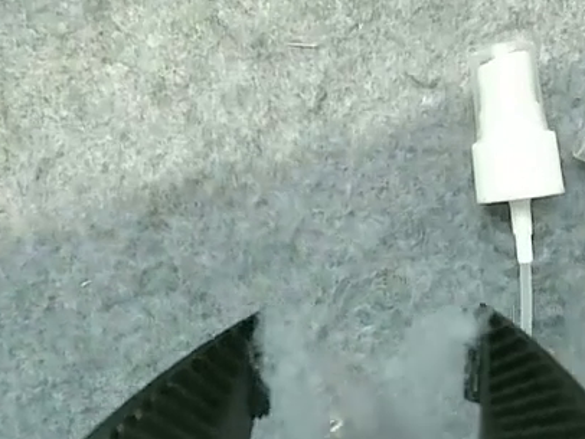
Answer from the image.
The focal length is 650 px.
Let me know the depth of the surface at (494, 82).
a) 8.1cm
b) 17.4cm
b
